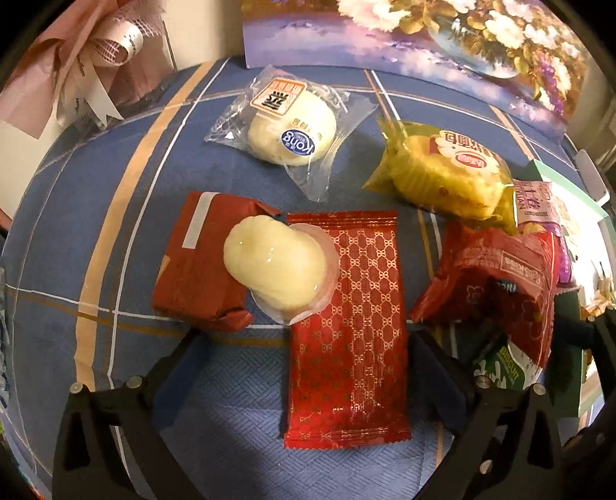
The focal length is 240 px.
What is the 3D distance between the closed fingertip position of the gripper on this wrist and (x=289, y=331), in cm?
2.9

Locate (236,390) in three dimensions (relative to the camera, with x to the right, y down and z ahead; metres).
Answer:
(-0.033, 0.059, 0.095)

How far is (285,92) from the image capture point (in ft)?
0.364

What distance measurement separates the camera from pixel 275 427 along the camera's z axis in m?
0.089

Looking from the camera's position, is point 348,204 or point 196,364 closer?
point 196,364

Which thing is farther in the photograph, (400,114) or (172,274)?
(400,114)

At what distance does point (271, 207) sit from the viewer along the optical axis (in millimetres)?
120

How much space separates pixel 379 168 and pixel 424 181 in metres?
0.026

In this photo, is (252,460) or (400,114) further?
(400,114)

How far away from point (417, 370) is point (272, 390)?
0.066 metres

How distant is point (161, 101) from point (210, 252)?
26.3cm

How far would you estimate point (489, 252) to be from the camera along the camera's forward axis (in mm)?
77

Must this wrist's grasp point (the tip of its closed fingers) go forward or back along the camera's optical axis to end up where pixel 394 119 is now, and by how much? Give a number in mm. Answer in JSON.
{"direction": "forward", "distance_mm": 39}

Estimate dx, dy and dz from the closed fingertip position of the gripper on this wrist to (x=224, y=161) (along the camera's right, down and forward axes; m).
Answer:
(-0.058, -0.107, 0.017)

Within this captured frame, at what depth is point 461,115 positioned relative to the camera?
0.186m

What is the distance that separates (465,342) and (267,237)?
11.4 centimetres

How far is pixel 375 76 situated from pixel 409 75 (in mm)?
55

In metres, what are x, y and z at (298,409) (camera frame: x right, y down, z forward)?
(-0.004, 0.063, 0.088)

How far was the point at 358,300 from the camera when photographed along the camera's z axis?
102mm

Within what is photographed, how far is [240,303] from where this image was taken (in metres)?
0.092

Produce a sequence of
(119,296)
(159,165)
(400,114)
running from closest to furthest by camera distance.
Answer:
1. (119,296)
2. (159,165)
3. (400,114)

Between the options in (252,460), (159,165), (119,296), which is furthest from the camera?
(159,165)

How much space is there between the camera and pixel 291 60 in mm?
210

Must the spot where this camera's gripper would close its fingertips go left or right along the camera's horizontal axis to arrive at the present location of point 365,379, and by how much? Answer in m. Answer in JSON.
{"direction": "right", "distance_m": 0.025}

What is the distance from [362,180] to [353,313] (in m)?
0.086

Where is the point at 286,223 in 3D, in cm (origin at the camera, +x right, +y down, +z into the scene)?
(-1.1, -2.2, 12.7)

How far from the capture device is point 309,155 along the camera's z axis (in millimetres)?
112
